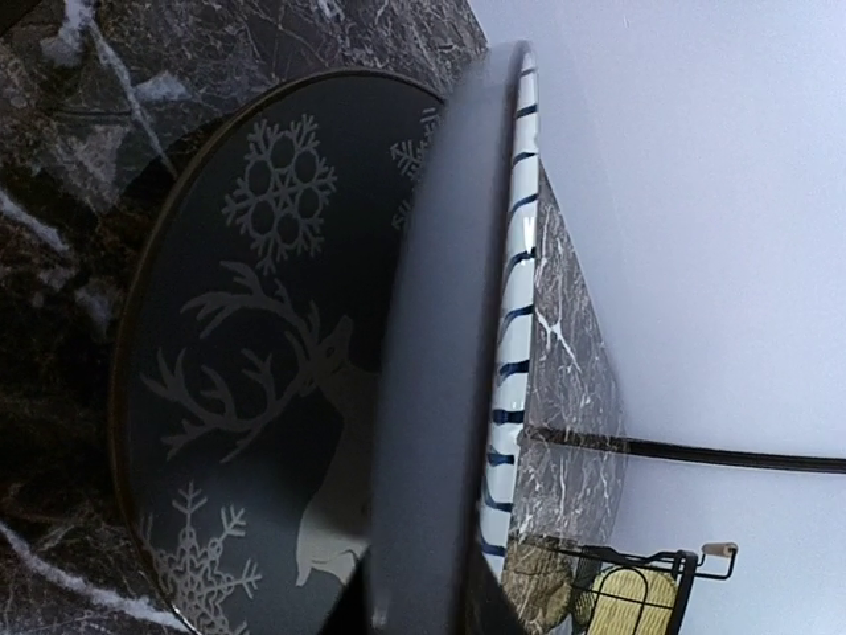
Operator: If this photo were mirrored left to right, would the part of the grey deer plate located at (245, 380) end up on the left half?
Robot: No.
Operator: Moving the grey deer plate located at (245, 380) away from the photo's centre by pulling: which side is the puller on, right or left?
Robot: Left.
